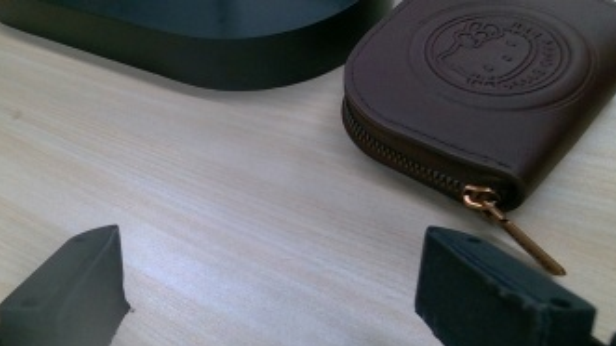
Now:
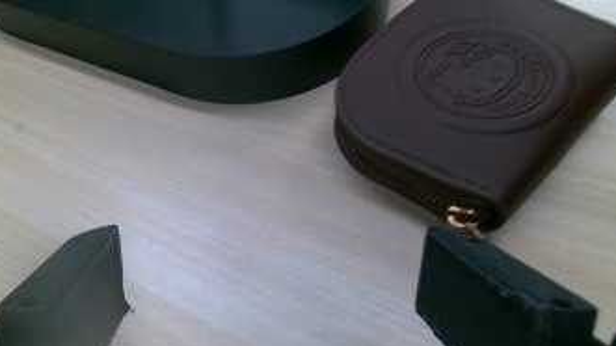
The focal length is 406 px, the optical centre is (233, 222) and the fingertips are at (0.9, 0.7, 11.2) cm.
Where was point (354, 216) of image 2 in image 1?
[364, 199]
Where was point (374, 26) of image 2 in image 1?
[381, 12]
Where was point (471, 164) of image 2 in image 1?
[488, 141]
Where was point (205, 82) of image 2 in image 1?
[208, 68]
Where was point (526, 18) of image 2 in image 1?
[538, 0]
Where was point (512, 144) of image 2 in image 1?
[530, 120]
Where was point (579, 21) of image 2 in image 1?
[592, 2]
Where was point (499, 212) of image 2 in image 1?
[518, 190]
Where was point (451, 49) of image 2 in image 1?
[462, 30]
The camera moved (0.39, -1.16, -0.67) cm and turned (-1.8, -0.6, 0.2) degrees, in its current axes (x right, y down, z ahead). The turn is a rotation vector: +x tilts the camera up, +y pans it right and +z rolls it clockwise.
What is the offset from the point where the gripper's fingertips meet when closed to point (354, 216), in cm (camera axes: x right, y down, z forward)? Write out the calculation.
Match in image 1: (364, 199)
Lens distortion: small
With the camera's turn undone = (364, 199) rotated by (1.8, 0.6, -0.2) degrees = (369, 186)
Shift in y = 186 - 216 = -30 px
Pixels from centre = 186 - 222 = -36 px
Depth = (focal length × move down - pixels from centre × move ahead) / shift = (406 × (-1.16) - (-36) × (-0.67)) / (-30) = (-470.96 - 24.12) / (-30) = -495.08 / (-30) = 16.5 cm
Right of the camera = (x - centre x) × depth / focal length = (354 - 233) × 16.5 / 406 = 4.9 cm
Down from the camera = (y - centre y) × depth / focal length = (216 - 222) × 16.5 / 406 = -0.2 cm
From the fingertips = (right, down, depth) - fingertips = (4.9, -0.2, 16.5) - (0.9, 0.7, 11.2) = (4.0, -0.9, 5.3) cm
Between the fingers? no
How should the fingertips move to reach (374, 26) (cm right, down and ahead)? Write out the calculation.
Match in image 1: (381, 12)
Lens distortion: small
With the camera's turn undone = (381, 12) rotated by (1.8, 0.6, -0.2) degrees = (388, -6)
Shift in y = -6 - 26 = -32 px
Pixels from centre = -6 - 222 = -228 px
Depth = (focal length × move down - pixels from centre × move ahead) / shift = (406 × (-1.16) - (-228) × (-0.67)) / (-32) = (-470.96 - 152.76) / (-32) = -623.72 / (-32) = 19.5 cm
Right of the camera = (x - centre x) × depth / focal length = (374 - 233) × 19.5 / 406 = 6.8 cm
Down from the camera = (y - centre y) × depth / focal length = (26 - 222) × 19.5 / 406 = -9.4 cm
From the fingertips = (right, down, depth) - fingertips = (6.8, -9.4, 19.5) - (0.9, 0.7, 11.2) = (5.9, -10.1, 8.3) cm
Between the fingers? no
